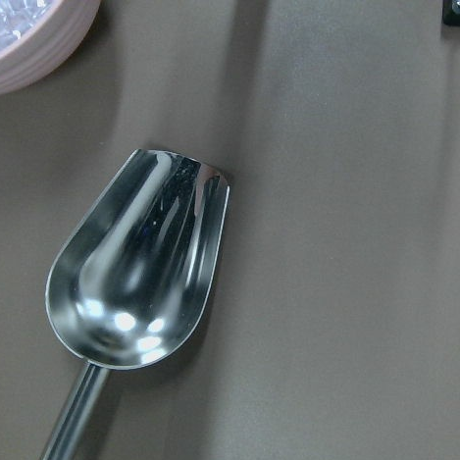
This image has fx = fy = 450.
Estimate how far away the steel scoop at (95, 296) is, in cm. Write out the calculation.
Physical size ≈ 9.3 cm
Endpoints: (52, 265), (174, 353)
Apparent size = sqrt((174 - 52)^2 + (353 - 265)^2) = 150 px
Depth = focal length * physical size / apparent size = 450 * 9.3 / 150 = 27.9 cm
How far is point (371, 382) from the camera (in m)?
0.316
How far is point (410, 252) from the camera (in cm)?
32.1
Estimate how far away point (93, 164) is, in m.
0.323
